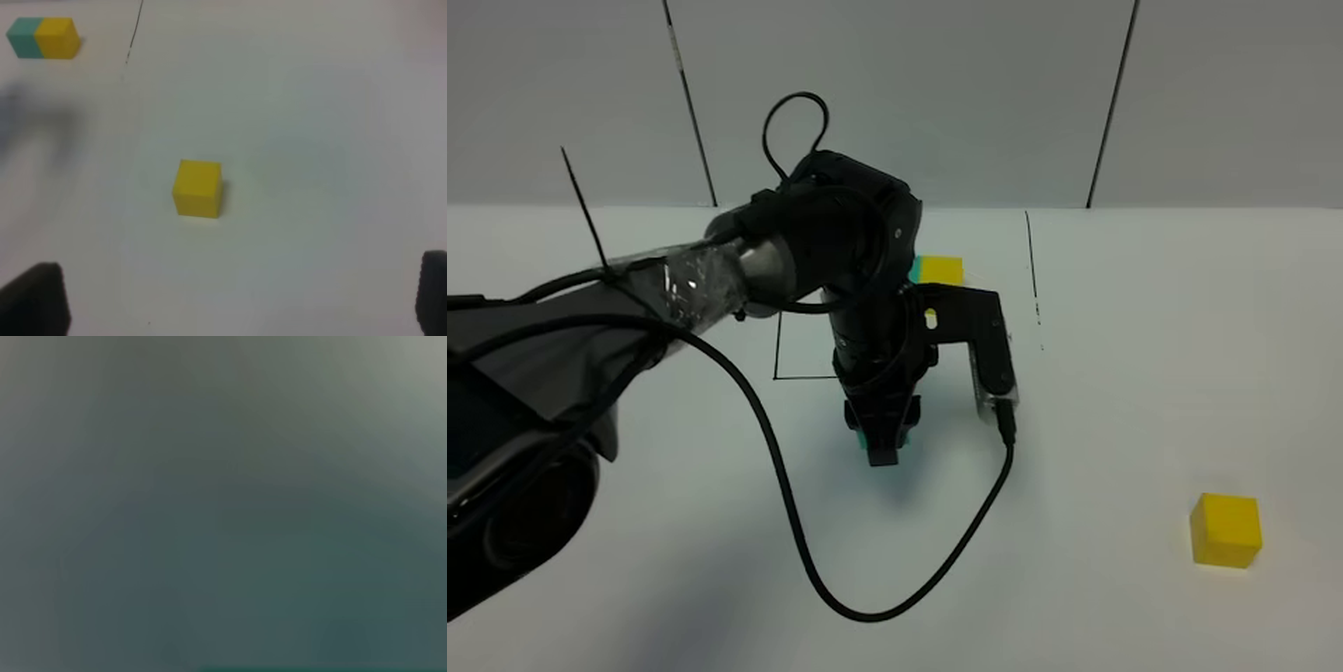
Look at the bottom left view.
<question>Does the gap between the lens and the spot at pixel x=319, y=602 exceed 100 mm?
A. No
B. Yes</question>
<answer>B.</answer>
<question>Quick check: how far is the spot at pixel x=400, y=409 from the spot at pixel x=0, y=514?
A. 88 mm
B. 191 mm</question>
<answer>A.</answer>
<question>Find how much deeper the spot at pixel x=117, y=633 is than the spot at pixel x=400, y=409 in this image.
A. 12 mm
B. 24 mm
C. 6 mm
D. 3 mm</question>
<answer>B.</answer>
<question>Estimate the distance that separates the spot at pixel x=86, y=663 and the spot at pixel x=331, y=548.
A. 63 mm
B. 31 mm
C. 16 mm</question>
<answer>A.</answer>
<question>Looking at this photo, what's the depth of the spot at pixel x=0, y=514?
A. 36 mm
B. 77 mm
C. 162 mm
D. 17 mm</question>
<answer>C.</answer>
